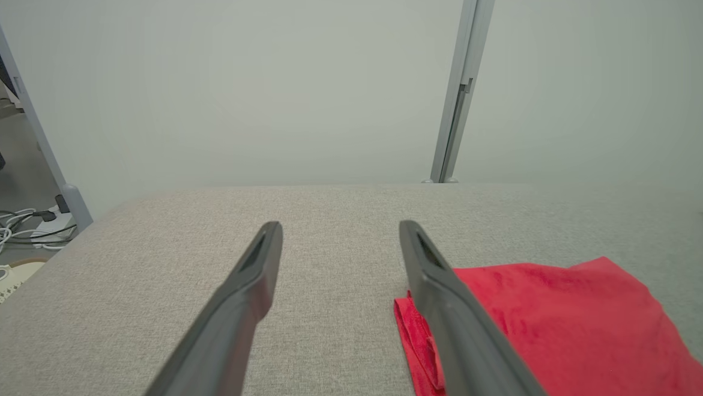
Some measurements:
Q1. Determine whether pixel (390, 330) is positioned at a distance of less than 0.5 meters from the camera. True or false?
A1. true

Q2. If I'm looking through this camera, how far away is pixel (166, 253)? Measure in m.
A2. about 0.321 meters

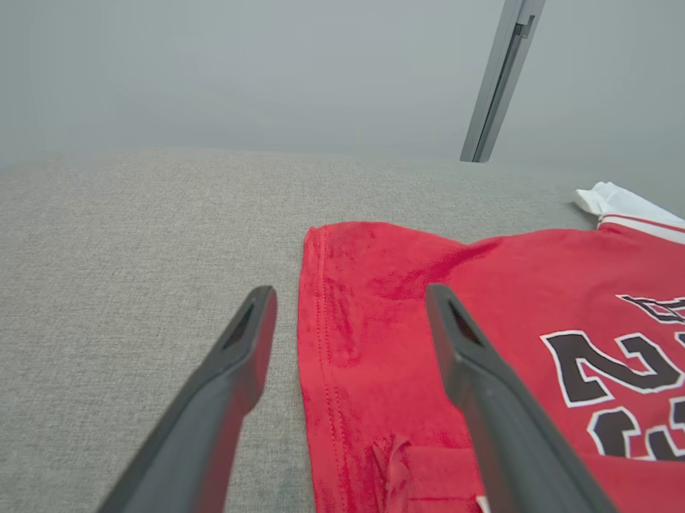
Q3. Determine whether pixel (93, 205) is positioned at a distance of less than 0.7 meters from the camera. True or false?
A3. true

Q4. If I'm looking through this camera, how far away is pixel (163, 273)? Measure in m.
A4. about 0.253 meters

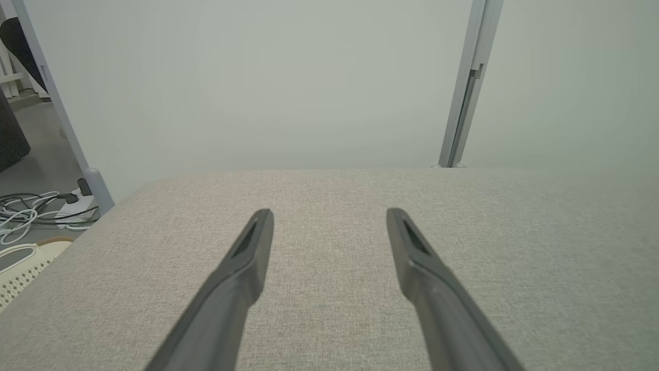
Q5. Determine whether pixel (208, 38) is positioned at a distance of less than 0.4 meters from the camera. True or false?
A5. false

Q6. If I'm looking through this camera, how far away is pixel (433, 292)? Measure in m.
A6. about 0.068 meters

